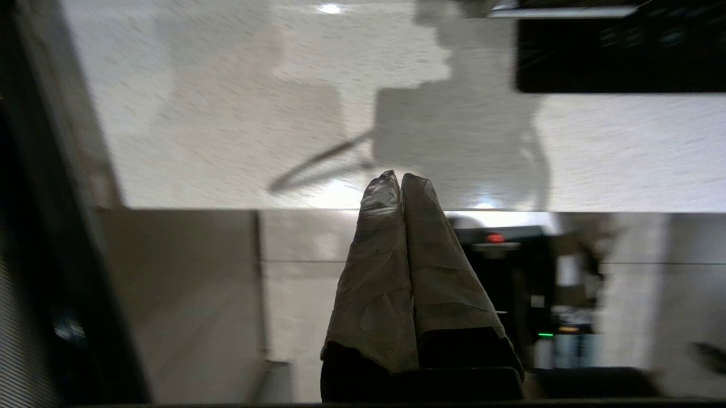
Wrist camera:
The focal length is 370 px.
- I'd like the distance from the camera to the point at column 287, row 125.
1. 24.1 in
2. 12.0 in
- 2
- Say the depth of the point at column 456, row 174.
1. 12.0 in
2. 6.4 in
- 1
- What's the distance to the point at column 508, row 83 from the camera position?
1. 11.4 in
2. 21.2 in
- 1
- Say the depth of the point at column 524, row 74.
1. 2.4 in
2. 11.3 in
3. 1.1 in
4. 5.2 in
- 2
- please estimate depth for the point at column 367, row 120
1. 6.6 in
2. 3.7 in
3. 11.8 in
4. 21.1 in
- 3
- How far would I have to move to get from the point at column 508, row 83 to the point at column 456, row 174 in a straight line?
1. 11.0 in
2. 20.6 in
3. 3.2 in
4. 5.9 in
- 3
